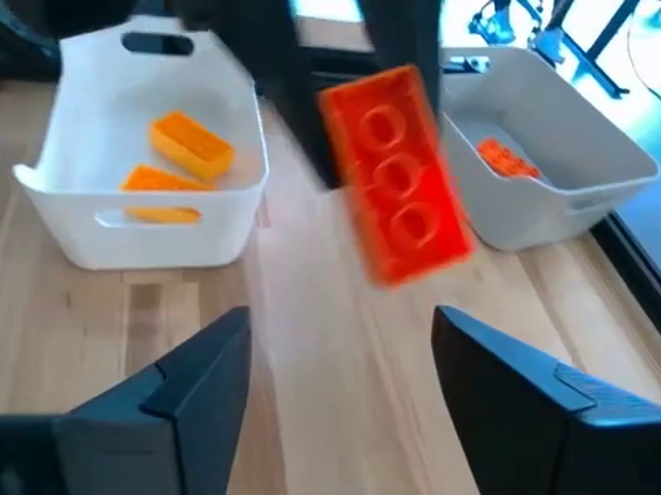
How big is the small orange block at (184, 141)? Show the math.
Actual size ≈ 7.1 cm
Edges: (155, 121), (226, 171)
Size in pixels = √((226 − 155)² + (171 − 121)²) = 87 px
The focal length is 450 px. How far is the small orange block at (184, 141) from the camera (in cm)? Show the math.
Depth = focal length × actual size ÷ size in pixels = 450 × 7.1 ÷ 87 = 36.7 cm
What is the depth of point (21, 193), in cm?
32.2
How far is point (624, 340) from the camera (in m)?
0.35
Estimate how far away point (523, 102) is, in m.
0.49
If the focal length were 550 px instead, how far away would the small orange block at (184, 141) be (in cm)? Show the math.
Depth = focal length × actual size ÷ size in pixels = 550 × 7.1 ÷ 87 = 44.9 cm
